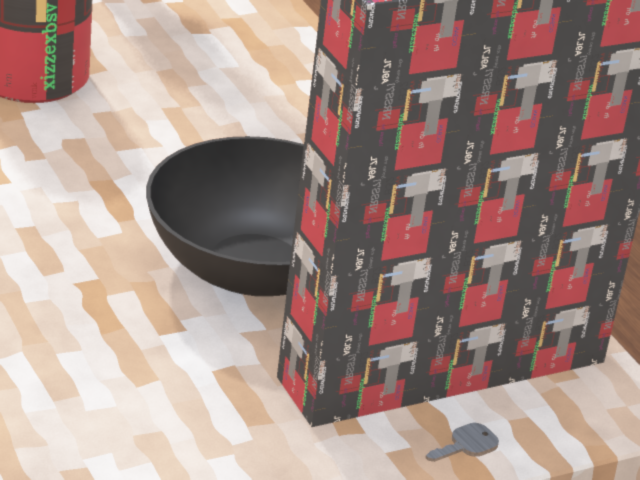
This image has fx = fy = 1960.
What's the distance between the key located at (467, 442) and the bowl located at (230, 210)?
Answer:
As the crow flies, the key located at (467, 442) to the bowl located at (230, 210) is 0.27 m.
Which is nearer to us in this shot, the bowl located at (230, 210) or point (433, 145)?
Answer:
The bowl located at (230, 210) and point (433, 145) differ in depth, and the closer of them is point (433, 145).
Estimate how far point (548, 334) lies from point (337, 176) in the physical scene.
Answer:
The direct distance between point (337, 176) and point (548, 334) works out to 0.22 m.
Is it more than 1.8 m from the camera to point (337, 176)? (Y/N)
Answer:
N
